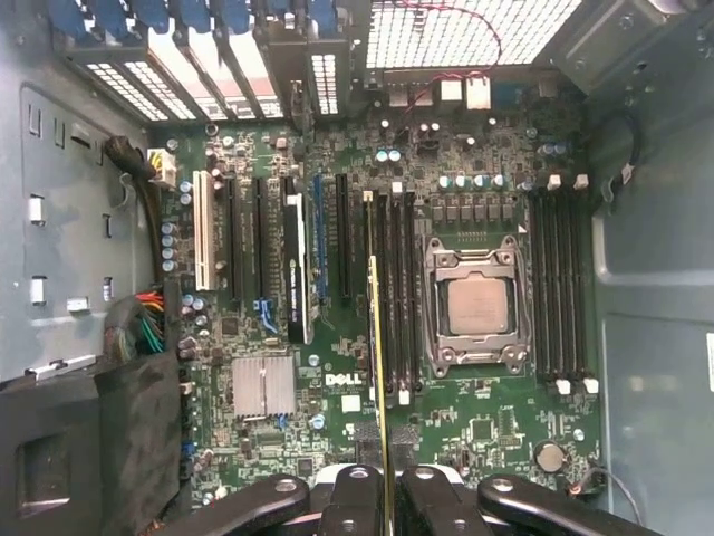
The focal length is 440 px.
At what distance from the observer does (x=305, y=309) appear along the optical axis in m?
0.259

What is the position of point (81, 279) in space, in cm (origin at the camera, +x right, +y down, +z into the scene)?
(-15.1, 0.3, 24.3)

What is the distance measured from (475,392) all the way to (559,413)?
65 millimetres

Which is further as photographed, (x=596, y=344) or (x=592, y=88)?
(x=596, y=344)

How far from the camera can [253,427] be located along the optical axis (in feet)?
1.073

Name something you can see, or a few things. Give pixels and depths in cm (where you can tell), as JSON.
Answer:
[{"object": "processor socket", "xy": [479, 307], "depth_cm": 32.3}, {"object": "ram", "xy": [378, 357]}]

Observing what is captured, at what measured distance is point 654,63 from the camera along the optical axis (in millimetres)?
243

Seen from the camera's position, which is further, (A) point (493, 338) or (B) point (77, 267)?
(A) point (493, 338)

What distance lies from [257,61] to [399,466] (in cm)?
21.9

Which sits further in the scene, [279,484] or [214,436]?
[214,436]

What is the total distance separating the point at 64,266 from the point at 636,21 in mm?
315

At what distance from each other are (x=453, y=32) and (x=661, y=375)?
0.240 meters

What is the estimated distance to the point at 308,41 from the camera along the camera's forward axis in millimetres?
224

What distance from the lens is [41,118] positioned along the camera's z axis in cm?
21.4

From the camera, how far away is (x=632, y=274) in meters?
0.293

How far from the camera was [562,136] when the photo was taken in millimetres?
334

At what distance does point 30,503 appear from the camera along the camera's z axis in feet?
0.631

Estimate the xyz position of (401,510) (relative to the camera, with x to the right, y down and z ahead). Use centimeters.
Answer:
(1.2, 6.1, 11.3)
